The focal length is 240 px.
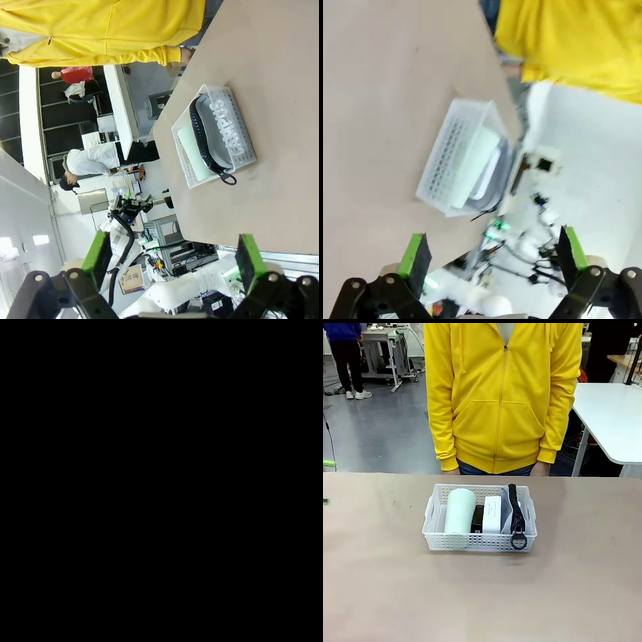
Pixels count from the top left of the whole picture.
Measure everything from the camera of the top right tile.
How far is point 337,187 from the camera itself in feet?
0.808

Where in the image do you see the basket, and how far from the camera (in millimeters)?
(440, 164), 420 millimeters

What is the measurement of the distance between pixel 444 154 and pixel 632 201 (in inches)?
143.50

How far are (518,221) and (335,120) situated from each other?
140.24 inches

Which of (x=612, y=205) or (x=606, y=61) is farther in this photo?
(x=612, y=205)

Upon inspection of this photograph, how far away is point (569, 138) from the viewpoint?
11.851 feet

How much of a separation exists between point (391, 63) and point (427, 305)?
39.78 inches

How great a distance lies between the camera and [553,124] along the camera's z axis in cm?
372.3

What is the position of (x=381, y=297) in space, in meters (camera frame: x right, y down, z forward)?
(-0.044, 0.060, 0.086)

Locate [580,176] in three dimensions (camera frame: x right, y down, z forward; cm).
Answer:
(151.0, 26.0, 347.9)

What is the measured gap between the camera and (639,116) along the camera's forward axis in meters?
2.465

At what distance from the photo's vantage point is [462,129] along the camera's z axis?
417mm

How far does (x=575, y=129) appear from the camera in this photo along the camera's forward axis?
356.6cm

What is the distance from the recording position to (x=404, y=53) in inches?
11.11

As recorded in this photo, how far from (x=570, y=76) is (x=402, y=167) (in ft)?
1.581

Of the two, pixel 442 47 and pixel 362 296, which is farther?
pixel 442 47

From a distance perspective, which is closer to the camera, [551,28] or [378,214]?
[378,214]

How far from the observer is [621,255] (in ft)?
9.948
